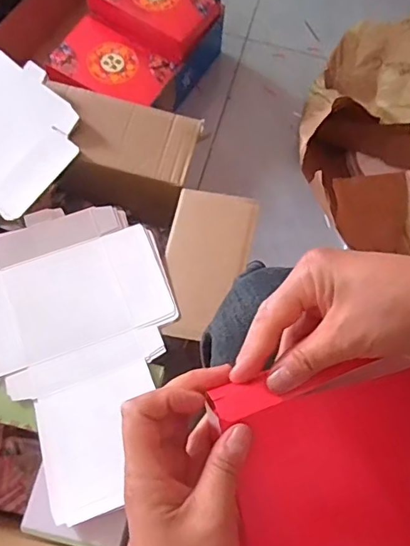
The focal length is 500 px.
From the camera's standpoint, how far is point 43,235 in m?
0.629

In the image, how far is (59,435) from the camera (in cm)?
54.3

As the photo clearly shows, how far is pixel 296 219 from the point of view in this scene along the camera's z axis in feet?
3.013

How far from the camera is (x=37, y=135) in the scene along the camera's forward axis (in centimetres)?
68.9

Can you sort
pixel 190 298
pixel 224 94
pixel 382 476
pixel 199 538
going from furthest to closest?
1. pixel 224 94
2. pixel 190 298
3. pixel 382 476
4. pixel 199 538

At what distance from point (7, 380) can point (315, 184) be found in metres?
0.515

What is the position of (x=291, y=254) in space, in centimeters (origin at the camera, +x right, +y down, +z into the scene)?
(15.3, -3.1, 89.2)

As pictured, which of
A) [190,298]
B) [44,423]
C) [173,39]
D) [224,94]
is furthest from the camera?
[224,94]

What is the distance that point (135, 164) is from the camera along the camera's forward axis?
68.1 cm

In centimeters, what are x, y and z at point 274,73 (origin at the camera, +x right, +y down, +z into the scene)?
(14.3, -40.5, 104.9)

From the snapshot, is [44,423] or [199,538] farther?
[44,423]

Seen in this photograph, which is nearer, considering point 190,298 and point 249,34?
point 190,298

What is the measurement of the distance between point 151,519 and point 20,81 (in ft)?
2.087

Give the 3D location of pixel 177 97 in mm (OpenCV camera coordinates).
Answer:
(-51, -322, 946)

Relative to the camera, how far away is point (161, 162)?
0.684m

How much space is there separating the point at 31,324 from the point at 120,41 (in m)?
0.576

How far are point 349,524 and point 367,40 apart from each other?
3.299 ft

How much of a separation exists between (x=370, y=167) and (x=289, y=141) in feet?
0.524

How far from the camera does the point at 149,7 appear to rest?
0.900m

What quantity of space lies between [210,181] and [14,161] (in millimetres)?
354

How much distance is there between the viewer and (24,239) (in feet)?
2.048

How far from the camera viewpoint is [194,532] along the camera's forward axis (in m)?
0.243

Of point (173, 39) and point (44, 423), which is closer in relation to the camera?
point (44, 423)
